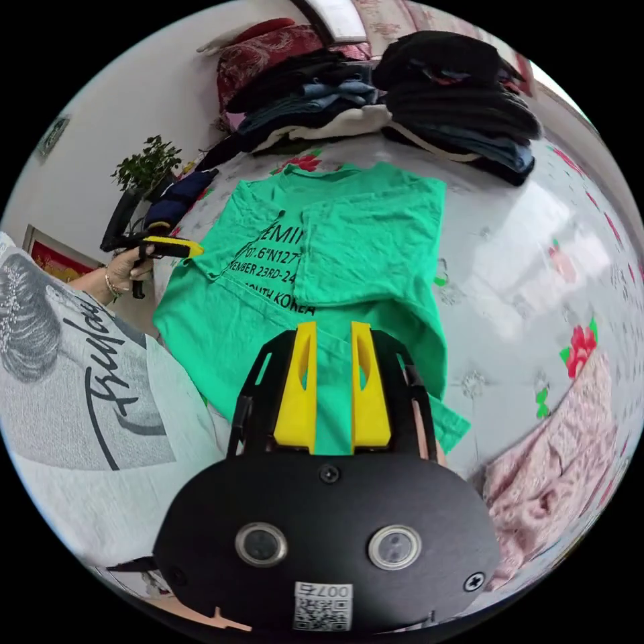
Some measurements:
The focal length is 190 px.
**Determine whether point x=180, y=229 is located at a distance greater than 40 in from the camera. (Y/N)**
N

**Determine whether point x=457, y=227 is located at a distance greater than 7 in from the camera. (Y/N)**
Y

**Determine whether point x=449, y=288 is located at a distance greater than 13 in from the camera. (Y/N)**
N

